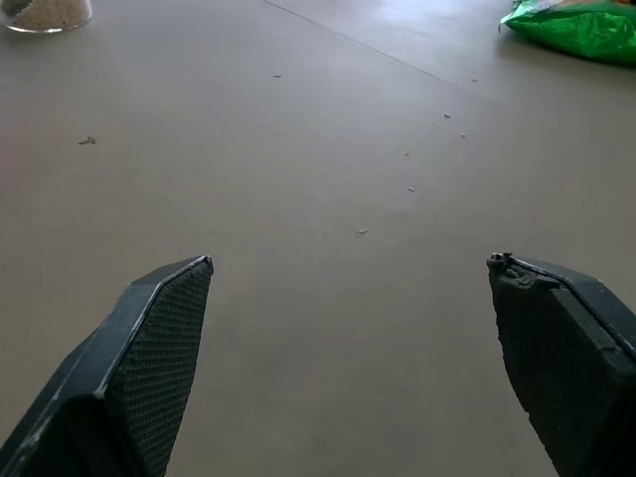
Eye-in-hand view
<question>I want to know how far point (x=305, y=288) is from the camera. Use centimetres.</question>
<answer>About 14 centimetres</answer>
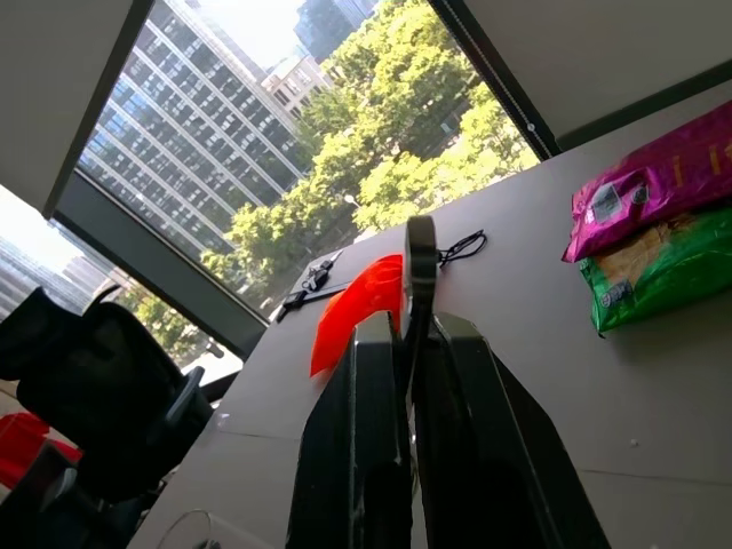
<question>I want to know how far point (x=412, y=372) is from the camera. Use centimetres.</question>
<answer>About 8 centimetres</answer>
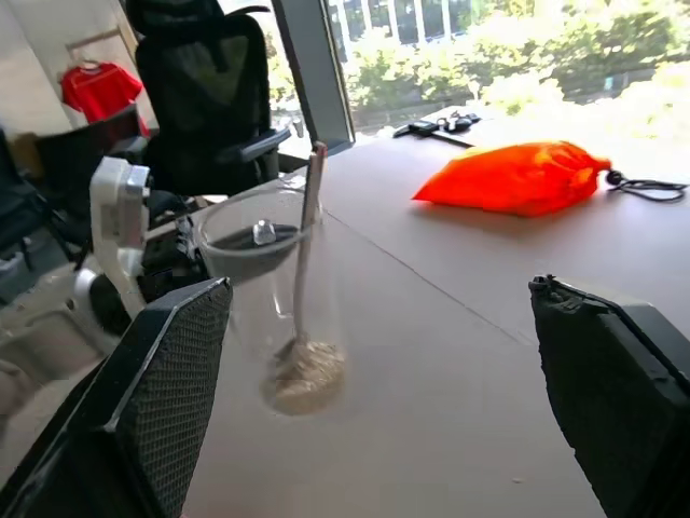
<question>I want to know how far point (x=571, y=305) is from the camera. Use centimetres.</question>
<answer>About 8 centimetres</answer>
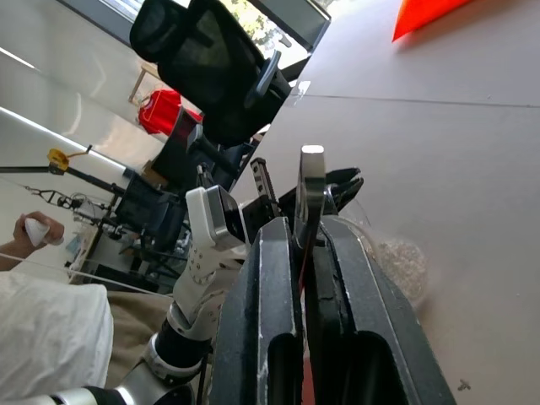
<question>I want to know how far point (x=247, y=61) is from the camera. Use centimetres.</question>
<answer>About 102 centimetres</answer>
